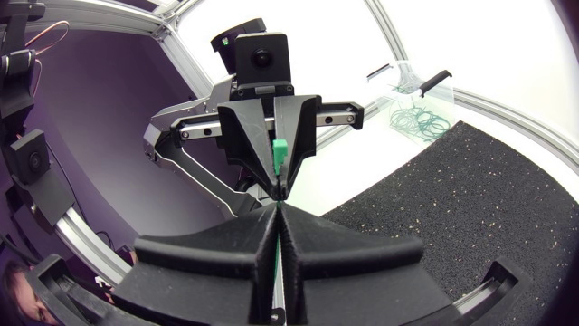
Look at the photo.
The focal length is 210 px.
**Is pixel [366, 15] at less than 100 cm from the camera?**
Yes.

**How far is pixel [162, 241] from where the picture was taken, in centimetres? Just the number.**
3.8

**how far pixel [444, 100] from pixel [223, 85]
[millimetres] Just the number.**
550

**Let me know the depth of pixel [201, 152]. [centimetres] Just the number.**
244.0

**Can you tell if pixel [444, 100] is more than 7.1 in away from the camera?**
Yes.

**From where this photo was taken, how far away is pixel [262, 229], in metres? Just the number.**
0.064

